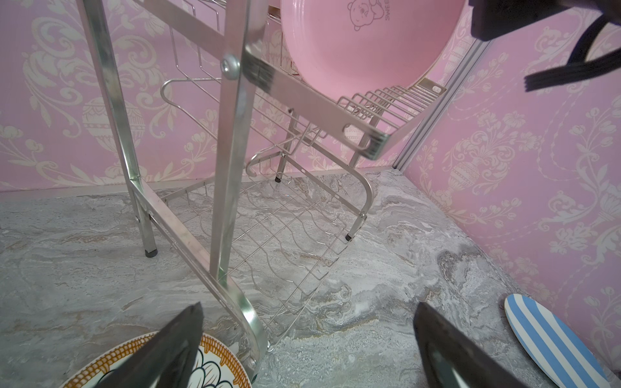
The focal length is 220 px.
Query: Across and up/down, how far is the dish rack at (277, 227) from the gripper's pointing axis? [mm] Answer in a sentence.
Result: The in-plane displacement from the gripper axis to the dish rack at (277, 227) amounts to 62 millimetres to the left and 187 millimetres down.
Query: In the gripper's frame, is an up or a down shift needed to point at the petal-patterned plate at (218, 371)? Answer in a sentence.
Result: In gripper coordinates, the vertical direction toward the petal-patterned plate at (218, 371) is down.
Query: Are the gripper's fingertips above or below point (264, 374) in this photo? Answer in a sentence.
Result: In the photo, the gripper's fingertips are above point (264, 374).
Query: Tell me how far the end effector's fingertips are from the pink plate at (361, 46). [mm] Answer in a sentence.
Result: The Euclidean distance from the gripper fingertips to the pink plate at (361, 46) is 289 millimetres.
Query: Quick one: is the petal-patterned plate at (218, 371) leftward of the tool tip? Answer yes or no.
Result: Yes
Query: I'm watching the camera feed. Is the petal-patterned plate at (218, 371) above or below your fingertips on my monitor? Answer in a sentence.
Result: The petal-patterned plate at (218, 371) appears below the fingertips in the photo.
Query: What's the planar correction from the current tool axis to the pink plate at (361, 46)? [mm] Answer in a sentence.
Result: In the end effector's frame, pointing the fingers straight at the pink plate at (361, 46) calls for a shift of 70 millimetres to the right and 116 millimetres up.
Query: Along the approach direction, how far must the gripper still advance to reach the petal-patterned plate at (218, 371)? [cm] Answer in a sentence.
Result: The gripper's remaining advance to be level with the petal-patterned plate at (218, 371) is 8.2 centimetres.
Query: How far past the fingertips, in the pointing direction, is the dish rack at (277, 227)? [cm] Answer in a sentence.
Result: The approach depth from the fingertips to the dish rack at (277, 227) is about 32.4 centimetres.
